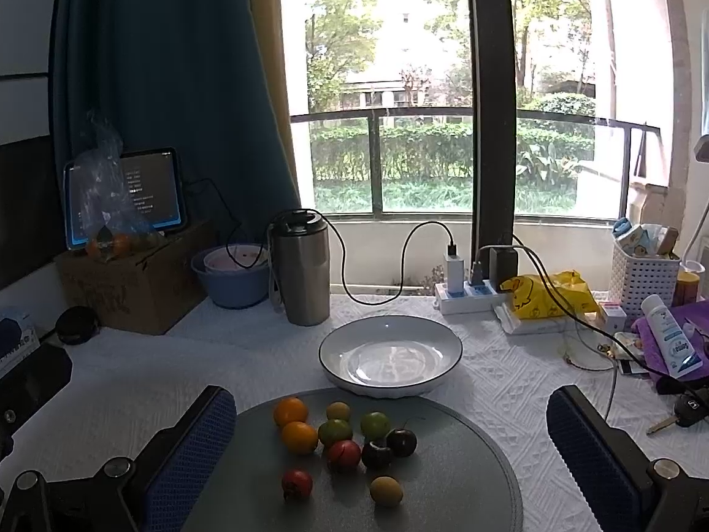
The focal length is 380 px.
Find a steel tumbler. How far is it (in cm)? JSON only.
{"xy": [301, 269], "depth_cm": 54.7}
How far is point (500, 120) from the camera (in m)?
0.596
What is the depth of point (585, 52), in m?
1.691
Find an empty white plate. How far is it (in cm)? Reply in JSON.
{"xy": [391, 355], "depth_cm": 49.0}
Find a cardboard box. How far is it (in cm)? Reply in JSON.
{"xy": [132, 288], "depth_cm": 49.9}
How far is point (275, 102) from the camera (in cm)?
53.8
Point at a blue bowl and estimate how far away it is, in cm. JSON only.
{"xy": [233, 275], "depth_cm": 57.9}
